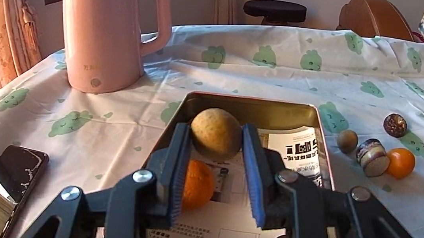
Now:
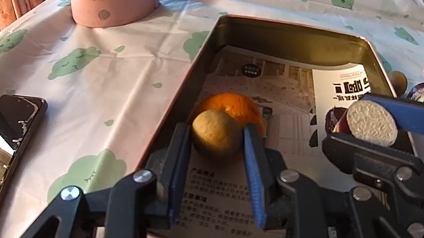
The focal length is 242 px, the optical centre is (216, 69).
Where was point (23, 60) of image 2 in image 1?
[27, 117]
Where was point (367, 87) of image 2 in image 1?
[315, 147]
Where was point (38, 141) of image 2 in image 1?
[42, 186]
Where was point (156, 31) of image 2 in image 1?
[139, 100]
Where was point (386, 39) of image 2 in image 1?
[349, 96]
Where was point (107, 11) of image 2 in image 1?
[98, 79]
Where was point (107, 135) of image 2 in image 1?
[97, 186]
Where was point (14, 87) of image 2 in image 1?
[20, 140]
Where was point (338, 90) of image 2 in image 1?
[289, 151]
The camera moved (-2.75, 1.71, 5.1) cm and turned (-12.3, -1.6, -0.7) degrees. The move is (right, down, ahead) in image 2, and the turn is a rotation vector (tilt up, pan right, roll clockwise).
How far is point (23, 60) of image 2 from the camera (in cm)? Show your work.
Match in image 1: (27, 117)
Lens distortion: too large to triangulate
Depth by eye: about 22.7 cm
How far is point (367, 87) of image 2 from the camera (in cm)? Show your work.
Match in image 1: (315, 147)
Lens distortion: too large to triangulate
Depth by eye: about 19.0 cm
